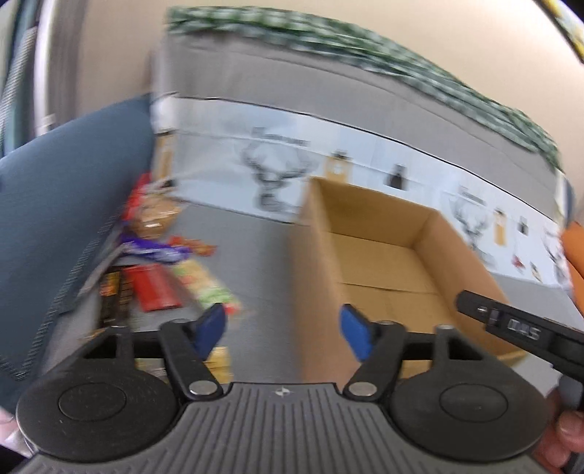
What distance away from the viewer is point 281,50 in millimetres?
532

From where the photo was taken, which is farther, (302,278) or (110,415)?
(302,278)

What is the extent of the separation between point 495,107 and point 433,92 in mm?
318

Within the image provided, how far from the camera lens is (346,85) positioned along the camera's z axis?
1.909 feet

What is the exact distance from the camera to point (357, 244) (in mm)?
505

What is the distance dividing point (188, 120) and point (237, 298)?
17.95 inches

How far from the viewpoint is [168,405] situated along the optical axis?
2.01 inches

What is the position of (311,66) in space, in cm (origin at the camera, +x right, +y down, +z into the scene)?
(6.4, -43.1, 55.7)

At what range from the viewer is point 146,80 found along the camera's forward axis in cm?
66.9

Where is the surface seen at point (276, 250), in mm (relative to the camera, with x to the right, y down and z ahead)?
(-15, 12, 474)

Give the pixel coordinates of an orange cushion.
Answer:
(574, 248)

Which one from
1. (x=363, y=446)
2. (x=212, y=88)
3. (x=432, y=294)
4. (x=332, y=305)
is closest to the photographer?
(x=363, y=446)

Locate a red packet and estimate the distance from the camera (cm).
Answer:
(155, 286), 32.6 cm

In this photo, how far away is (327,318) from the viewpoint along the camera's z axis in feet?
0.775

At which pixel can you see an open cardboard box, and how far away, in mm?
[386,255], 501 mm

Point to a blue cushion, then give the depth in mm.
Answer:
(61,218), 234 mm

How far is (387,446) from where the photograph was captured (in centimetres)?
4.0

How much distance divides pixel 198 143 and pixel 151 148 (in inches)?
5.58

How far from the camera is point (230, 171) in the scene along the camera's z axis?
0.609 m

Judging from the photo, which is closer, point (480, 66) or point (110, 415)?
point (110, 415)

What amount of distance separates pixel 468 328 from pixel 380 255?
0.714 ft
